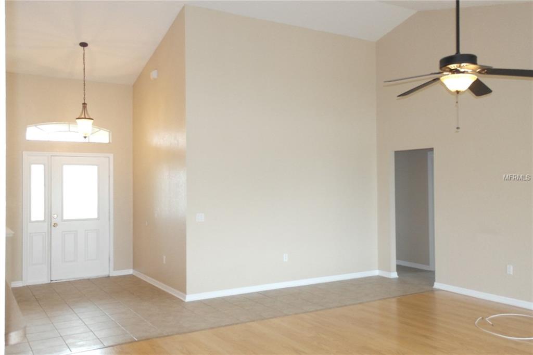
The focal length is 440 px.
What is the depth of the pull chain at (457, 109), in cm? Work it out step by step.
Edge pixels: (457, 91), (458, 131)
True size ≈ 31.9 cm
Size in the image = √((458 - 457)² + (131 - 91)²) = 40 px
Distance = focal length · true size / size in the image = 440 · 31.9 / 40 = 350.9 cm
